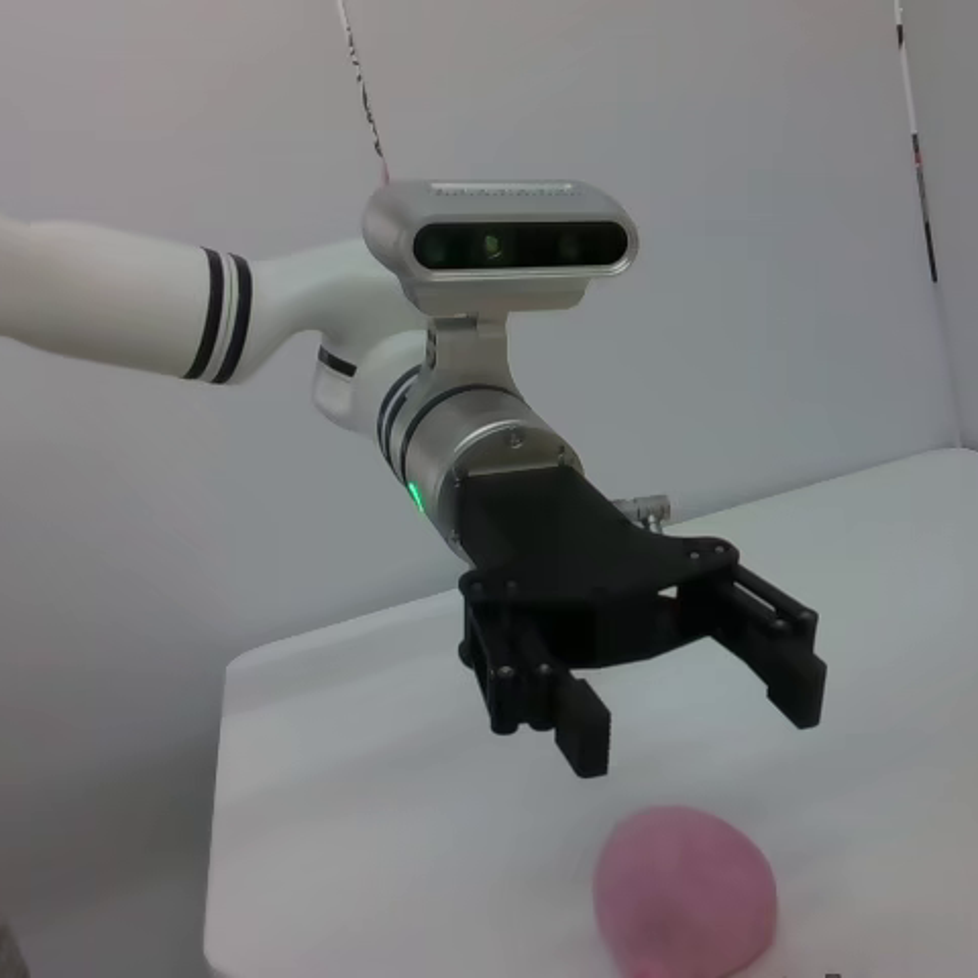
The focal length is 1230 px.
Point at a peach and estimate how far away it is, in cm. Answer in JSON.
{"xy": [683, 895], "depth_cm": 47.5}
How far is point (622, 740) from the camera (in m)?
0.63
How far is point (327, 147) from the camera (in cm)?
85.7
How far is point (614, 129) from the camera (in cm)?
90.6
